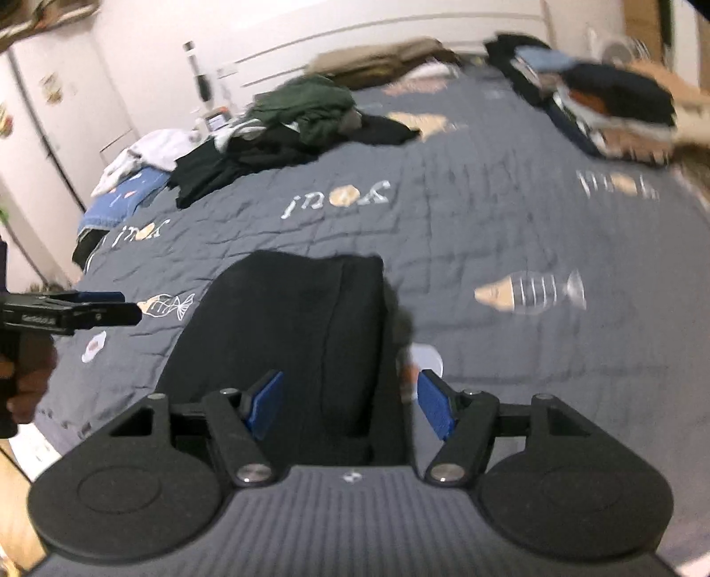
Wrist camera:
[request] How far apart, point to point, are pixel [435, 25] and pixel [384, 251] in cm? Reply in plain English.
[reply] Around 147 centimeters.
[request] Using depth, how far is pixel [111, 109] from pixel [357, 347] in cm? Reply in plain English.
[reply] They're about 267 centimeters apart.
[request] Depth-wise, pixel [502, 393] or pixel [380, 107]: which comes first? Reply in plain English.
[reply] Should be pixel [502, 393].
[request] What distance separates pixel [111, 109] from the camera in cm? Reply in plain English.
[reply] 166 centimeters from the camera.
